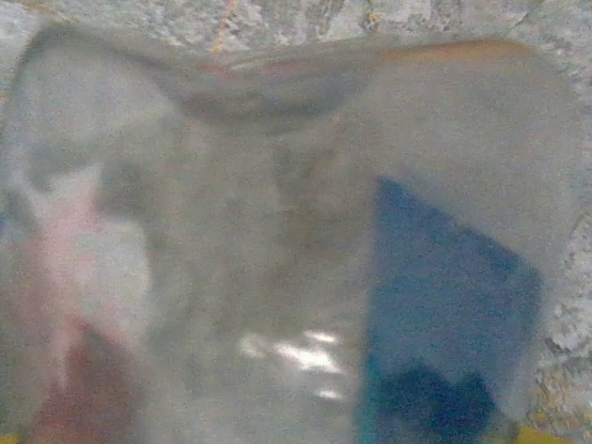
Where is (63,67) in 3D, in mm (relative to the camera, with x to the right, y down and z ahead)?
(-68, -45, 137)

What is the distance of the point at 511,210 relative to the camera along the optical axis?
11.0cm

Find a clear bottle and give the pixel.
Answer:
(274, 268)

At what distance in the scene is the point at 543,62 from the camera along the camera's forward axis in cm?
10.1

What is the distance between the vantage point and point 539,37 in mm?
100

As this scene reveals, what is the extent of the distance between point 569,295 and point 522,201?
0.024 metres

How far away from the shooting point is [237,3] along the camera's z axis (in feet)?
0.381

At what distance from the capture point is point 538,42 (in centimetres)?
10.0

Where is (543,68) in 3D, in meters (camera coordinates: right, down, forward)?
(0.050, -0.031, 0.101)

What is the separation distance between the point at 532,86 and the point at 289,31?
0.054 metres

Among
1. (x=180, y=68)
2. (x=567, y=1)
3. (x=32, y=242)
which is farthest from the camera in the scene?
(x=32, y=242)

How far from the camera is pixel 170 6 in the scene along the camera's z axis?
122 millimetres

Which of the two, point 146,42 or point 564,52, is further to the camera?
point 146,42

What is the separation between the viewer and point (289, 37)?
0.376 feet

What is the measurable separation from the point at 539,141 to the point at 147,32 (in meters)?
0.099

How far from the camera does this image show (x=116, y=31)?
12.8 centimetres

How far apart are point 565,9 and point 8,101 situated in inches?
5.94

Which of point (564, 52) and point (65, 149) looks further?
point (65, 149)
